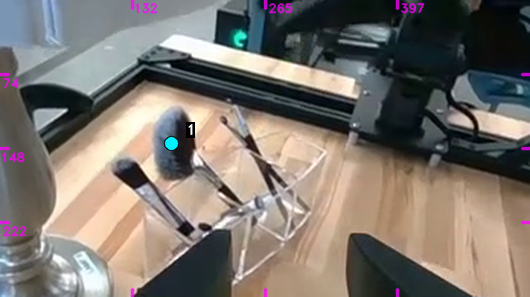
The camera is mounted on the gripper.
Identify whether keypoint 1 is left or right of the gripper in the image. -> left
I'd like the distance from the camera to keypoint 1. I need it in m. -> 0.366
